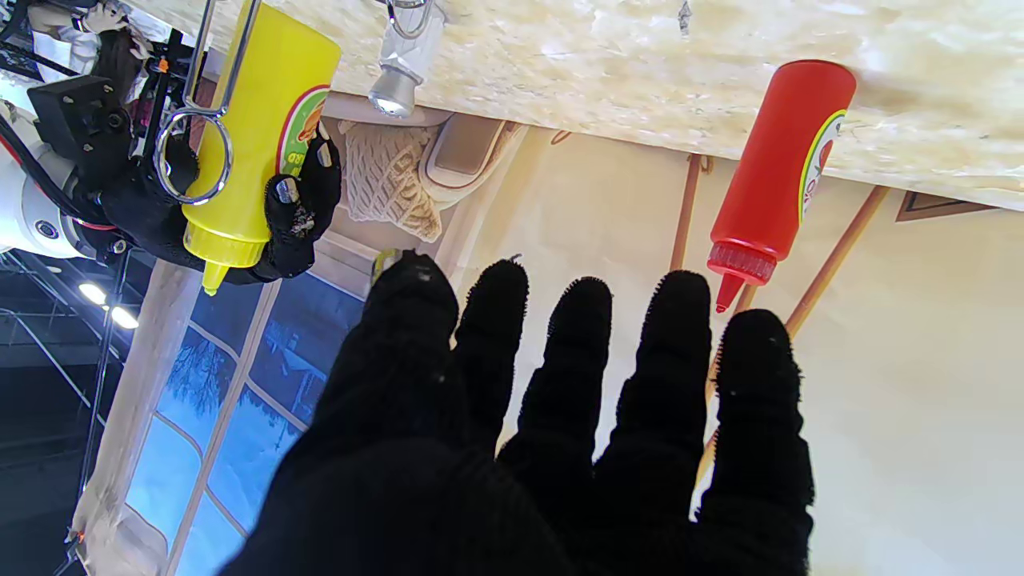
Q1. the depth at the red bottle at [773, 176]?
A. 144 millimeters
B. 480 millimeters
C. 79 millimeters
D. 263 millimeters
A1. D

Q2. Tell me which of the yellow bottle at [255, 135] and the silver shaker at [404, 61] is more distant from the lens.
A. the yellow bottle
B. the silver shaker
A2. B

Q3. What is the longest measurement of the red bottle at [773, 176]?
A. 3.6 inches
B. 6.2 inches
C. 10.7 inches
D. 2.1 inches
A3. B

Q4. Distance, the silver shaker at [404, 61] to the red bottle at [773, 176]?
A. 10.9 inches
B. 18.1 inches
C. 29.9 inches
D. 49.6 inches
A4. A

